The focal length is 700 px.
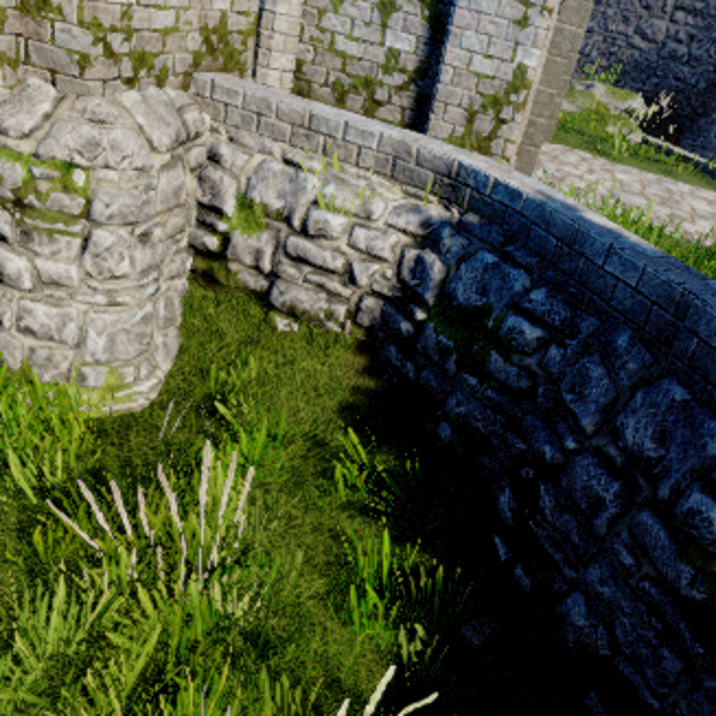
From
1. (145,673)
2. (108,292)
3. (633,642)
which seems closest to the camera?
(633,642)

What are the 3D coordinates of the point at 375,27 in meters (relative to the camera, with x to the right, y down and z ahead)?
(0.23, -3.57, 7.62)

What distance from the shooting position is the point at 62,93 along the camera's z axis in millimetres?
5744

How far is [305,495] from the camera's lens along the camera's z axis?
568 centimetres

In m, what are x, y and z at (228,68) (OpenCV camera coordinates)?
(-1.31, -3.02, 7.53)

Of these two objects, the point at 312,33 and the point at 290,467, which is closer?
the point at 290,467

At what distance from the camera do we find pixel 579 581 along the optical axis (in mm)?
4172

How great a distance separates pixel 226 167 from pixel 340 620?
4169mm

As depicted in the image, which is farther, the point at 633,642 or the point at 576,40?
the point at 576,40

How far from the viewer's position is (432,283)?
5644 millimetres

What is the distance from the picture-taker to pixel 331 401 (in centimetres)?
617

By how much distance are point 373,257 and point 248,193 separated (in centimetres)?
134

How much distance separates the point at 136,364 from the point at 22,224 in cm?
141

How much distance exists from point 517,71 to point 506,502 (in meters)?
4.63

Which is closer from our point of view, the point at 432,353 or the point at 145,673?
the point at 145,673

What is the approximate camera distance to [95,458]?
5.65m

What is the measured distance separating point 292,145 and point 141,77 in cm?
139

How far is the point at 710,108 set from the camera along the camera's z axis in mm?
23875

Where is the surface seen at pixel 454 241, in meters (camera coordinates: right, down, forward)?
(0.82, -0.95, 5.74)

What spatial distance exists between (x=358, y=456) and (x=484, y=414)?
1.24 metres

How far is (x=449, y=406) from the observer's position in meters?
5.39

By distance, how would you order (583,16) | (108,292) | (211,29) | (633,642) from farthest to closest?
(583,16), (211,29), (108,292), (633,642)

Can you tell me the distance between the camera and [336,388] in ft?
20.4
